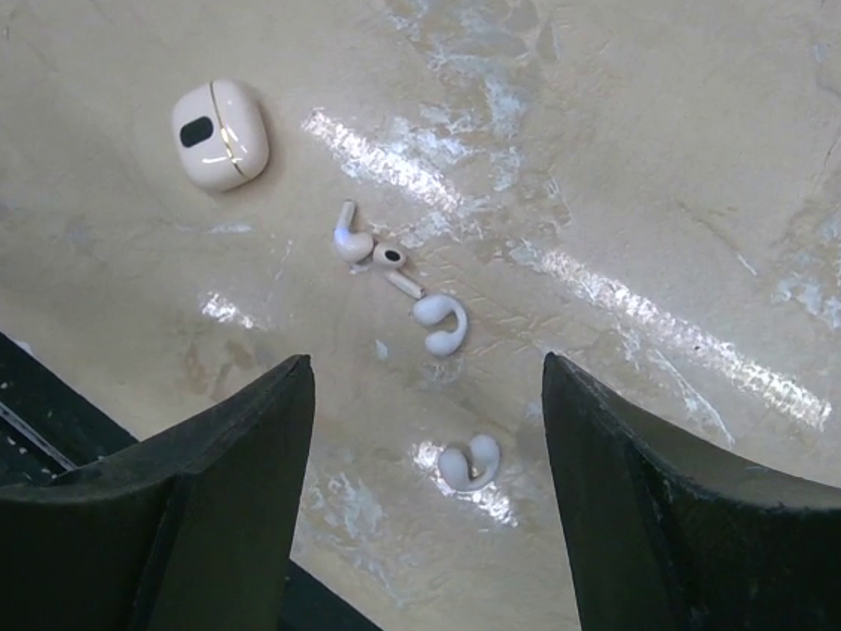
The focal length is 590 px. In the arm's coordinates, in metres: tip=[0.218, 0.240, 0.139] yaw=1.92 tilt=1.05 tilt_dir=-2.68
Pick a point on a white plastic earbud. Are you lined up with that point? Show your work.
White plastic earbud: at (430, 310)
Spot straight below the gripper: (484, 380)
Offset right in the image ≈ -0.022 m
Offset up in the image ≈ 0.030 m
Image right, in the arm's axes = (cos(yaw), sin(yaw)) = (cos(1.92), sin(1.92)) = (-0.342, 0.940)
Image up, in the arm's axes = (-sin(yaw), cos(yaw)) = (-0.940, -0.342)
Move = offset right * image right + offset up * image up = -0.022 * (-0.342, 0.940) + 0.030 * (-0.940, -0.342) = (-0.021, -0.031) m
New position = tip + move = (0.218, 0.240) + (-0.021, -0.031) = (0.197, 0.209) m
Distance to move = sqrt((-0.021)^2 + (-0.031)^2) = 0.037 m
Lined up (within 0.02 m)? 0.037 >= 0.02, so no
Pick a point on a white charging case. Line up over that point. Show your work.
White charging case: at (218, 124)
Spot straight below the gripper: (484, 380)
Offset right in the image ≈ -0.123 m
Offset up in the image ≈ 0.121 m
Image right, in the arm's axes = (cos(yaw), sin(yaw)) = (cos(1.92), sin(1.92)) = (-0.342, 0.940)
Image up, in the arm's axes = (-sin(yaw), cos(yaw)) = (-0.940, -0.342)
Move = offset right * image right + offset up * image up = -0.123 * (-0.342, 0.940) + 0.121 * (-0.940, -0.342) = (-0.072, -0.157) m
New position = tip + move = (0.218, 0.240) + (-0.072, -0.157) = (0.146, 0.083) m
Distance to move = sqrt((-0.072)^2 + (-0.157)^2) = 0.173 m
Lined up to begin with (within 0.02 m)? 0.173 >= 0.02, so no
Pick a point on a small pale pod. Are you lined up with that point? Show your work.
Small pale pod: at (351, 244)
Spot straight below the gripper: (484, 380)
Offset right in the image ≈ -0.059 m
Offset up in the image ≈ 0.063 m
Image right, in the arm's axes = (cos(yaw), sin(yaw)) = (cos(1.92), sin(1.92)) = (-0.342, 0.940)
Image up, in the arm's axes = (-sin(yaw), cos(yaw)) = (-0.940, -0.342)
Move = offset right * image right + offset up * image up = -0.059 * (-0.342, 0.940) + 0.063 * (-0.940, -0.342) = (-0.039, -0.077) m
New position = tip + move = (0.218, 0.240) + (-0.039, -0.077) = (0.179, 0.163) m
Distance to move = sqrt((-0.039)^2 + (-0.077)^2) = 0.086 m
Lined up (within 0.02 m)? 0.086 >= 0.02, so no
